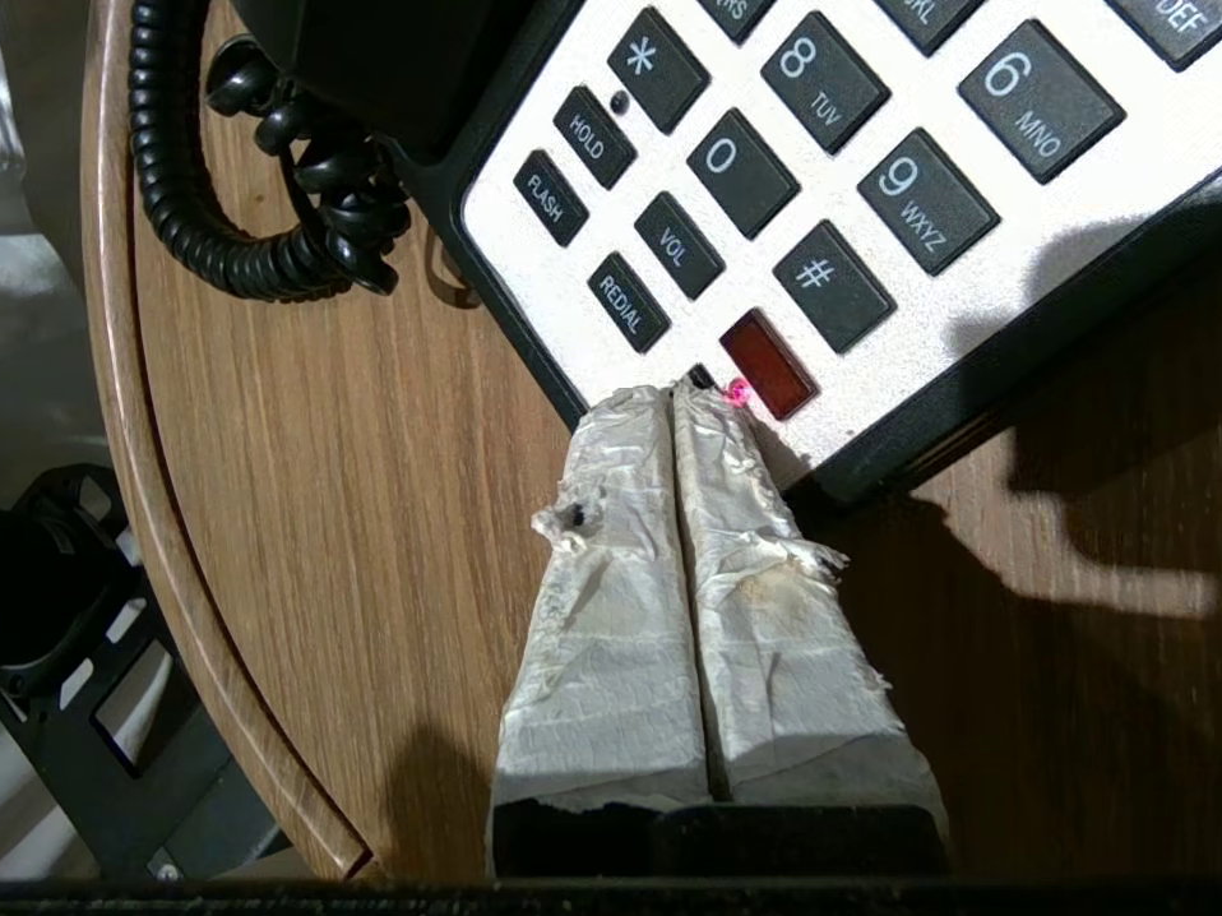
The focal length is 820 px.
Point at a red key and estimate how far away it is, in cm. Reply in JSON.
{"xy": [769, 362], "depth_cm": 12.3}
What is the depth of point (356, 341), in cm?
21.5
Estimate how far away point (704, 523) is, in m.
0.099
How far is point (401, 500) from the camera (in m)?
0.213
